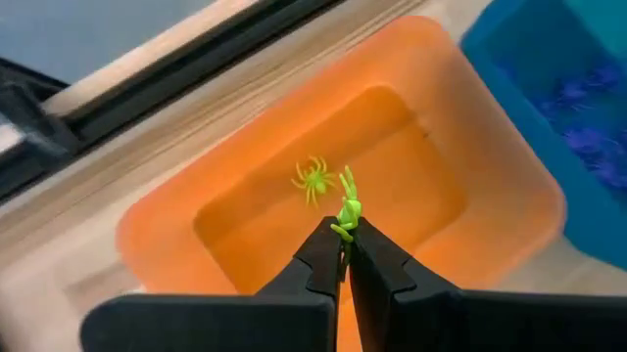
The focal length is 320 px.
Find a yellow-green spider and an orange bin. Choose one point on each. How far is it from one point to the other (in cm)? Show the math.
Yellow-green spider: pixel (314, 179), depth ≈ 21.1 cm
Orange bin: pixel (397, 115), depth ≈ 21.4 cm
Difference in the image plane ≈ 7.0 cm
Depth difference = 21.4 - 21.1 = 0.3 cm
Distance = √(difference in the image plane² + depth difference²) = √(7.0² + 0.3²) = 7.0 cm
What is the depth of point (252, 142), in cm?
20.9
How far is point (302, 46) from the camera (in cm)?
21.0
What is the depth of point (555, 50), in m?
0.215
